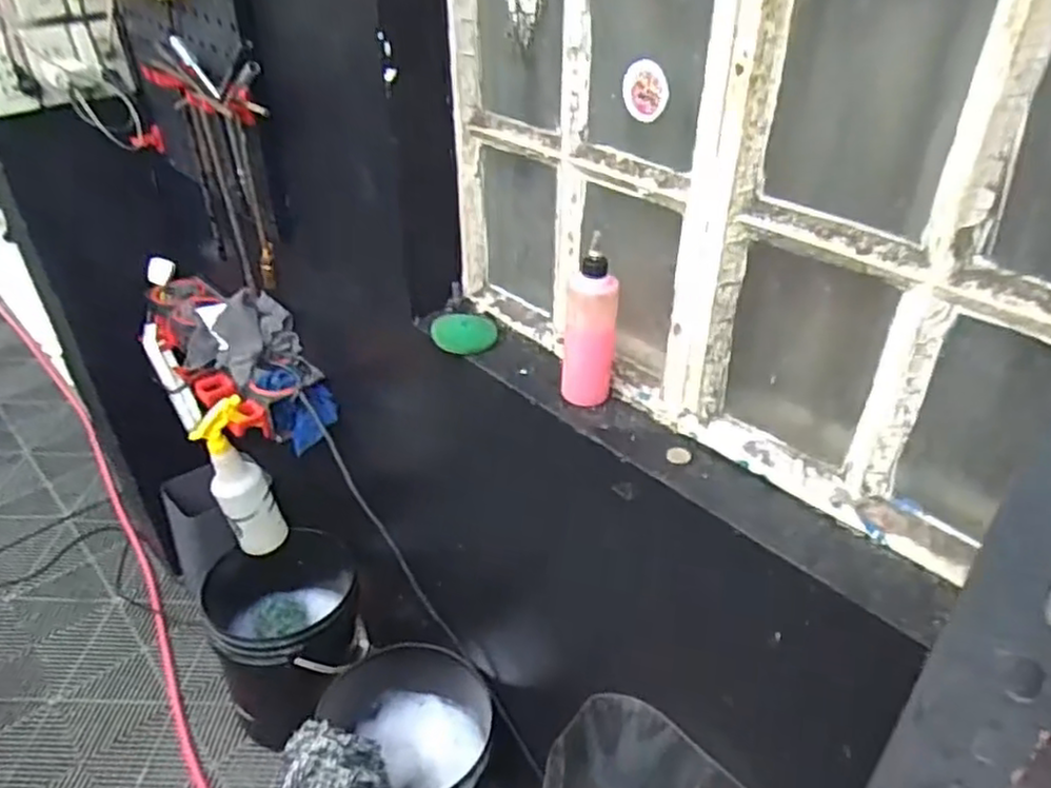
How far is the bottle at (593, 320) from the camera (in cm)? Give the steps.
Edges: (598, 231), (584, 407)
Physical span ≈ 18.6 cm
Apparent span = sqrt((598 - 584)^2 + (407 - 231)^2) = 177 px
Focal length ≈ 740 px
Distance = focal length * physical span / apparent span = 740 * 18.6 / 177 = 77.8 cm
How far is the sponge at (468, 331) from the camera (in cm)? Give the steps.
Edges: (429, 332), (498, 336)
Physical span ≈ 8.6 cm
Apparent span = sqrt((498 - 429)^2 + (336 - 332)^2) = 69 px
Distance = focal length * physical span / apparent span = 740 * 8.6 / 69 = 92.2 cm
